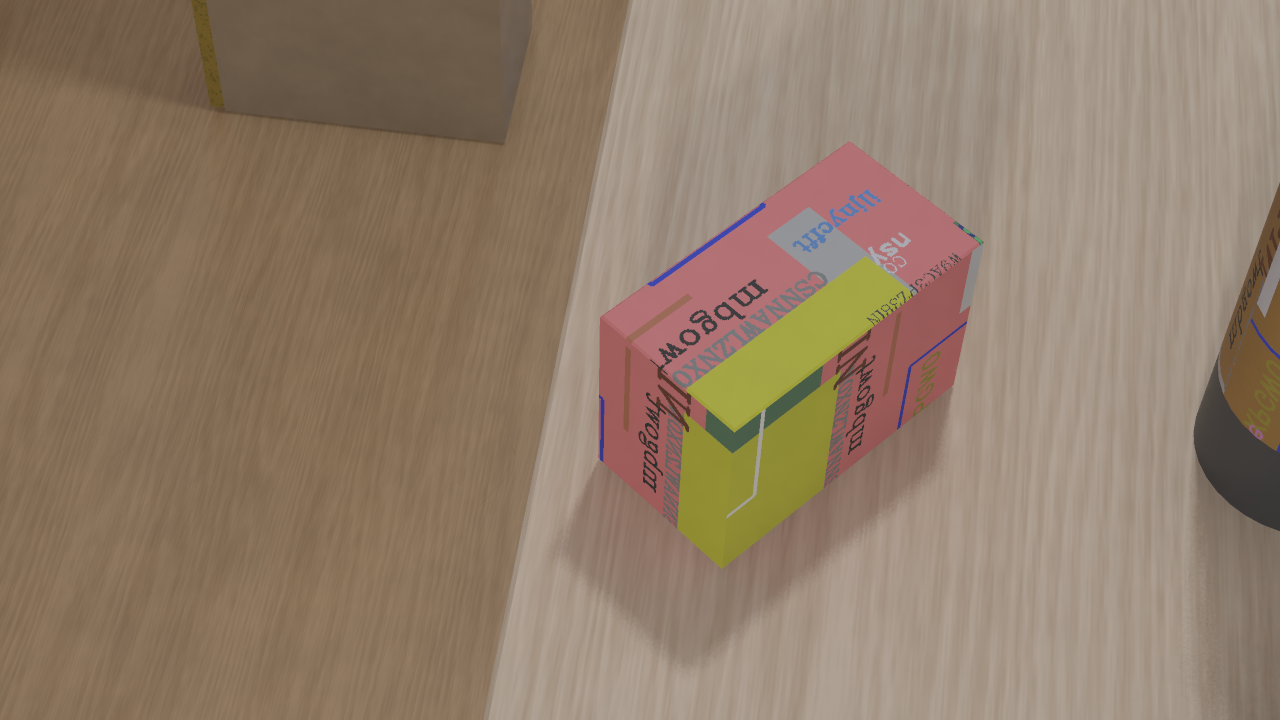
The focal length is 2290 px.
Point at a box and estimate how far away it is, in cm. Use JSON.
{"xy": [783, 350], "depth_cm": 73.7}
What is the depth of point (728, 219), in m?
0.879
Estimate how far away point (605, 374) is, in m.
0.766
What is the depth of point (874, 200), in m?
0.778
